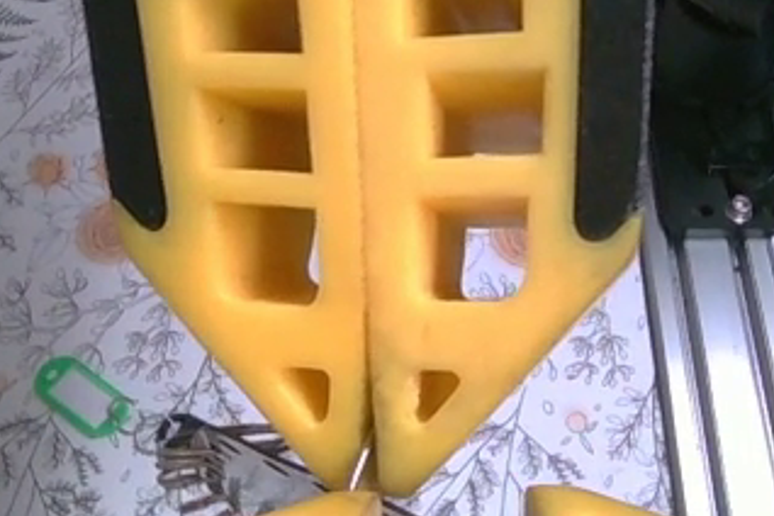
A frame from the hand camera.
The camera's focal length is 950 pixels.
Which way, right or left, should you tell someone standing in front of the camera and facing it to turn so the green-headed key seen at 74,393 is straight ahead?
Answer:
Right.
Is a leftward sweep from the image centre the one that risks meeting the green-headed key seen at 74,393?
Answer:
Yes.
